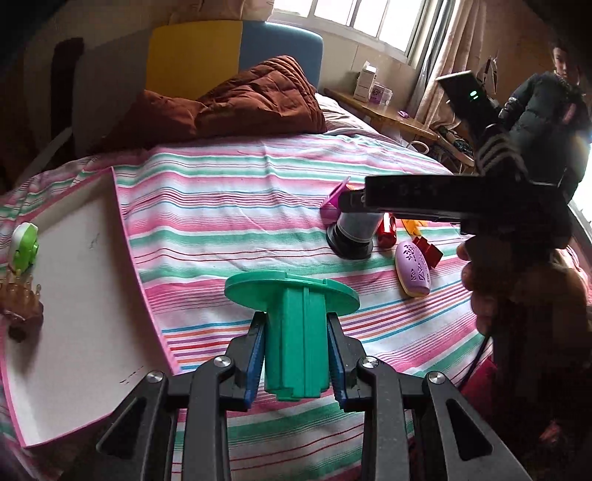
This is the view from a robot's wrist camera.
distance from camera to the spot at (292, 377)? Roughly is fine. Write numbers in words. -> Eighty-one millimetres.
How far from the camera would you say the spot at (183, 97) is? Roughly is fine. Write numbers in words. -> Six hundred thirty-six millimetres.
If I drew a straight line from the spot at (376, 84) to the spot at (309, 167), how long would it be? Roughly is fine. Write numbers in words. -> One thousand one hundred seventy millimetres.
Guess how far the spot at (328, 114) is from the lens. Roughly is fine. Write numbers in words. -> Five hundred sixty-two millimetres.
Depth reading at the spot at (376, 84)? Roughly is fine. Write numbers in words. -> Nine hundred eighty-three millimetres.
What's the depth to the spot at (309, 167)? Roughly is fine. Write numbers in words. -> Three hundred fifty-nine millimetres.
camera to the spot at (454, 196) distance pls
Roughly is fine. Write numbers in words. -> Eighty-five millimetres.
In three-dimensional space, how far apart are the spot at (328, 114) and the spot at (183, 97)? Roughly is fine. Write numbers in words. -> Five hundred sixty-nine millimetres.
